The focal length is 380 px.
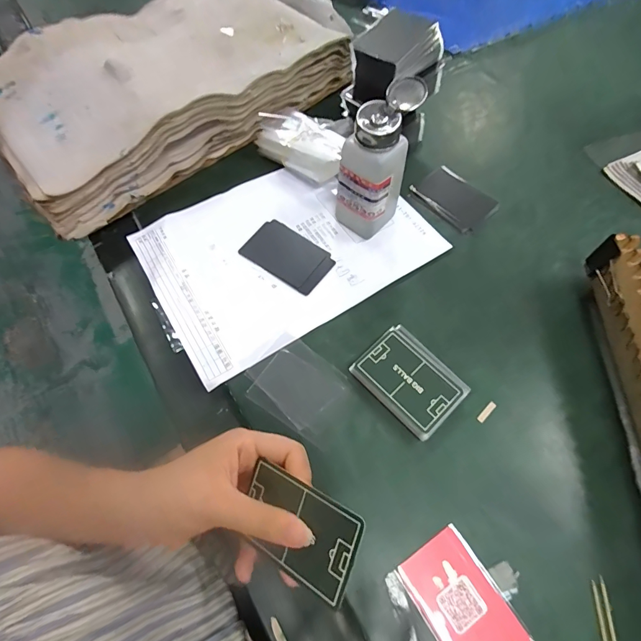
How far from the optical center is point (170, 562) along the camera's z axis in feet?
1.031

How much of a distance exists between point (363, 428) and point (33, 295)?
4.682 feet

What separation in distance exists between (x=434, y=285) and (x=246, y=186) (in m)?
0.253

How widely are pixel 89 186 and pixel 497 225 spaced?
1.475ft

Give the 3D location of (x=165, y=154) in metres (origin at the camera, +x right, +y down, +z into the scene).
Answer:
(-0.177, -0.189, 0.435)

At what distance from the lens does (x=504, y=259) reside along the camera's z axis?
1.354ft

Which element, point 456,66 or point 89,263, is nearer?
point 456,66

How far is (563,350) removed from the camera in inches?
14.47

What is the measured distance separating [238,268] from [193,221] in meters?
0.085

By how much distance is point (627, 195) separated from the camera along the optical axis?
1.482 ft

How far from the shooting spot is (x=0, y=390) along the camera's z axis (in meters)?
1.159

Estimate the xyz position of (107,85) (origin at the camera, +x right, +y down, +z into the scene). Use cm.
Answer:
(-23.8, -26.3, 42.6)

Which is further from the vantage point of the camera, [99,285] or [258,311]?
[99,285]

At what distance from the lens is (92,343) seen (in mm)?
1263

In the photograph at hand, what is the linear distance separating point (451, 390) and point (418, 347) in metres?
0.050

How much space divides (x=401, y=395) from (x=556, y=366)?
15.6 cm

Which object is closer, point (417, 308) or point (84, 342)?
point (417, 308)

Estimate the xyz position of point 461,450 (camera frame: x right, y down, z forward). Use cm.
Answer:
(12.1, 11.1, 32.5)

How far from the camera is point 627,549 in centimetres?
29.0

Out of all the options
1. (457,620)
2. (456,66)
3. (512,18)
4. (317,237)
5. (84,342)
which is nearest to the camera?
(457,620)

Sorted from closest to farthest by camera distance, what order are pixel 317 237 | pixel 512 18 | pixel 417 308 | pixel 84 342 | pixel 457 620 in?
pixel 457 620 → pixel 417 308 → pixel 317 237 → pixel 512 18 → pixel 84 342

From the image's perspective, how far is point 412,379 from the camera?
33.7 centimetres

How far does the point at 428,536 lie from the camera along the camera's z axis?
0.975 ft
